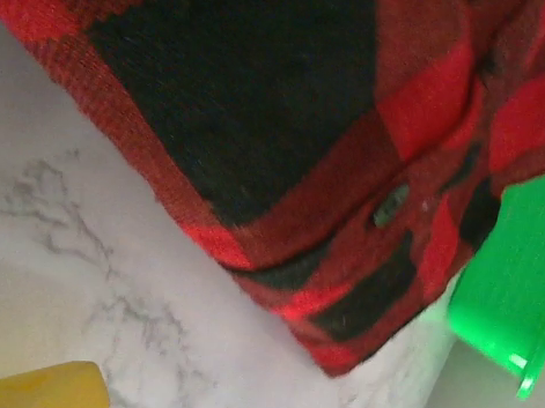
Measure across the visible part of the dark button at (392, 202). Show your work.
Real span ≈ 1.2 cm
Edge pixels: (374, 225), (407, 186)
Span in the image = √((407 - 374)² + (225 - 186)²) = 51 px
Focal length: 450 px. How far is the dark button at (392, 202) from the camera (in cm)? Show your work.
Distance from the camera = focal length · real span / span in the image = 450 · 1.2 / 51 = 10.6 cm
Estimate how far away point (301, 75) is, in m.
0.074
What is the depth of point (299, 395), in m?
0.218
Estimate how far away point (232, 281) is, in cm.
14.2
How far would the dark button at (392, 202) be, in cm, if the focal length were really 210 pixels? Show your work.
Distance from the camera = focal length · real span / span in the image = 210 · 1.2 / 51 = 4.9 cm
